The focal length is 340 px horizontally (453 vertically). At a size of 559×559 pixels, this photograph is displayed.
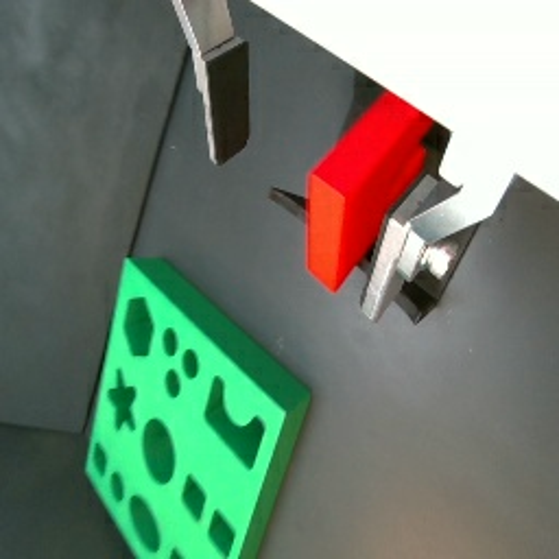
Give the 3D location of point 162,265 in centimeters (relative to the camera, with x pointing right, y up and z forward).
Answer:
(-13.1, 1.5, 40.5)

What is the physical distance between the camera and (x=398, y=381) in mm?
274

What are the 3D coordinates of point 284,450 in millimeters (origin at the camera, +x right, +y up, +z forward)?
(11, -114, 307)

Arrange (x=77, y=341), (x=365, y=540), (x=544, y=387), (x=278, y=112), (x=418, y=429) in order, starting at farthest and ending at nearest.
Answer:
(x=77, y=341)
(x=278, y=112)
(x=365, y=540)
(x=418, y=429)
(x=544, y=387)

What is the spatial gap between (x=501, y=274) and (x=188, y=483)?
0.31 metres

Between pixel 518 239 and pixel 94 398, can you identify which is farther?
pixel 94 398

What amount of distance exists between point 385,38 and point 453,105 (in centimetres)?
1.8

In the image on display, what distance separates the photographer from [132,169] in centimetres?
41.2

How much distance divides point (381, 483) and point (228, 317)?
188mm

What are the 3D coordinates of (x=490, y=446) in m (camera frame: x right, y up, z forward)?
(0.154, -0.088, 0.241)

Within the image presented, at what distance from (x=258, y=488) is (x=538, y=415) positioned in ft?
0.69

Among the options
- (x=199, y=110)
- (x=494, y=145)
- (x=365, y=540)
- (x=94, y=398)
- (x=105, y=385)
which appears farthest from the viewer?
(x=94, y=398)

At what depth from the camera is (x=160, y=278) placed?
0.38 m

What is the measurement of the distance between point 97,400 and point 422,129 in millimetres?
510

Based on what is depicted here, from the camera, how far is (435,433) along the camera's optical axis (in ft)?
0.85

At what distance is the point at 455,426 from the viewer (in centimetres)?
25.3

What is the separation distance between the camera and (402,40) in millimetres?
71

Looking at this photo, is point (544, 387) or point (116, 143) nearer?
point (544, 387)

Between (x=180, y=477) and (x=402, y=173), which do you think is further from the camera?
(x=180, y=477)

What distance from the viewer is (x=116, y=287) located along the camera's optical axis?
0.46 meters

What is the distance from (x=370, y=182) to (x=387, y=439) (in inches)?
6.87

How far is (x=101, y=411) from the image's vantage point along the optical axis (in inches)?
16.45

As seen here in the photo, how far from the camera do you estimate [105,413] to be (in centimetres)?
41.2
